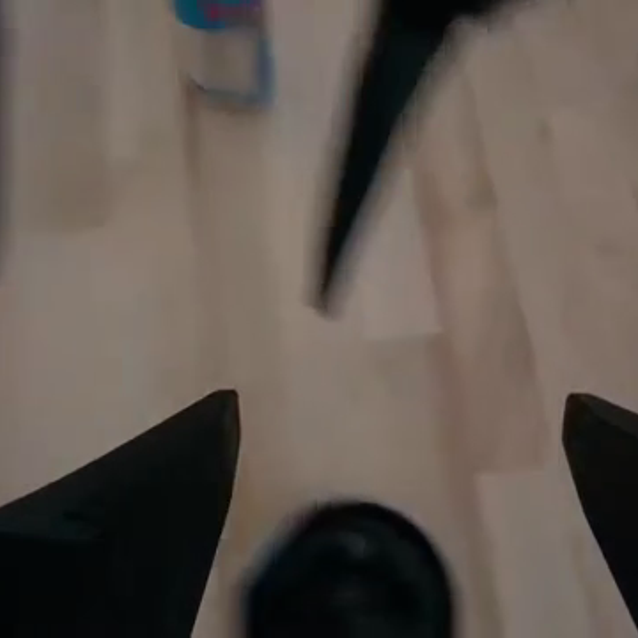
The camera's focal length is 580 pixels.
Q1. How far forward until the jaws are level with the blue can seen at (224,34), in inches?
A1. 9.3 in

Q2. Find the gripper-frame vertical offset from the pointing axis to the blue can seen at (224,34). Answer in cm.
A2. 9.6 cm up

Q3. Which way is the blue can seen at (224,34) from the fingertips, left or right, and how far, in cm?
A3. 8.4 cm left

